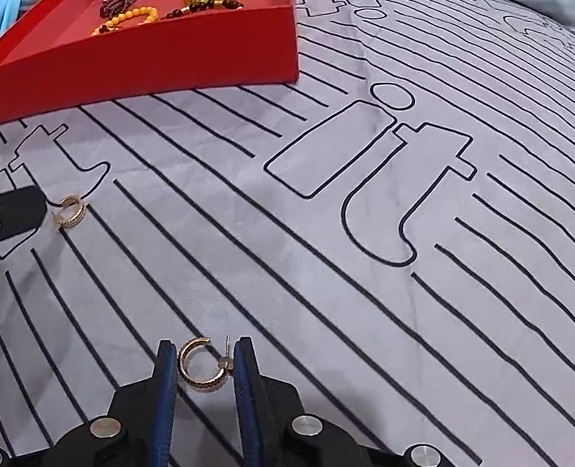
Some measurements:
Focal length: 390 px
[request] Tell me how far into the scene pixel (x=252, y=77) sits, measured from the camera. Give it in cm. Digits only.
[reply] 21.5
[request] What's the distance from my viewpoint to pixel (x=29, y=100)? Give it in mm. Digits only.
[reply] 217
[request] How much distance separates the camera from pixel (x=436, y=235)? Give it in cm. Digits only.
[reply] 15.8
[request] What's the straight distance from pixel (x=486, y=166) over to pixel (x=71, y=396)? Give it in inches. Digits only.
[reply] 8.5
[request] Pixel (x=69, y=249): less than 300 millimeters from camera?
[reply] yes
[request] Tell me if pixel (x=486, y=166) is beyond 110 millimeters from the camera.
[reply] yes
